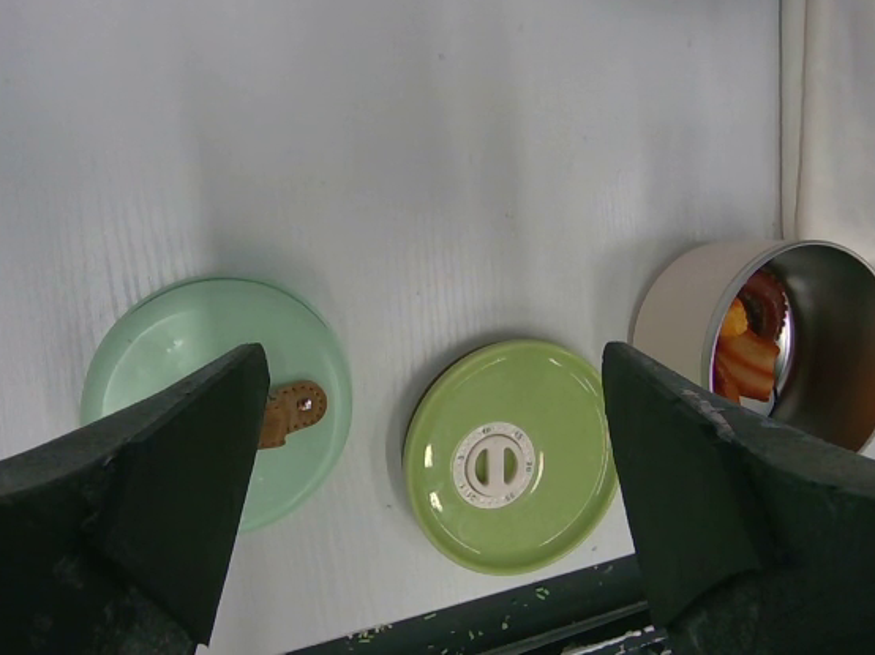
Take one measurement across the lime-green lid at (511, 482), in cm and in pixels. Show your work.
Real size ≈ 11.4 cm
Endpoints: (490, 346), (525, 571)
Apparent size = √((525 - 490)² + (571 - 346)²) = 228 px
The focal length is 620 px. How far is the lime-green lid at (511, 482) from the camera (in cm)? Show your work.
Depth = focal length · real size / apparent size = 620 · 11.4 / 228 = 31.0 cm
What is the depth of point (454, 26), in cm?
28.8
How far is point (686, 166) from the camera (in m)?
0.332
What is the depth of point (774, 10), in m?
0.343
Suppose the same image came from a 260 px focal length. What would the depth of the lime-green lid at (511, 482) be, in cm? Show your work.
Depth = focal length · real size / apparent size = 260 · 11.4 / 228 = 13.0 cm
